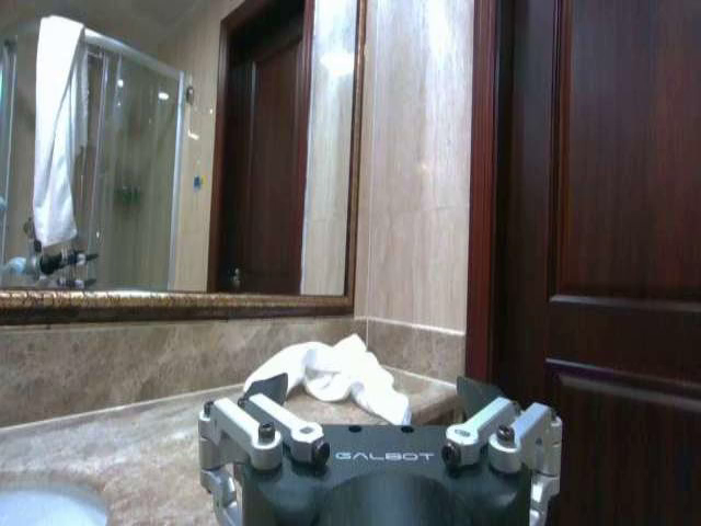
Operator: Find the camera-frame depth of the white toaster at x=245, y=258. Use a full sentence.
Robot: I can't tell, because I don't see any white toaster.
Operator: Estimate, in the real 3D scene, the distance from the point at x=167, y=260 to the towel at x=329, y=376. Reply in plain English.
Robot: Straight-line distance, the point at x=167, y=260 to the towel at x=329, y=376: 176.0 cm.
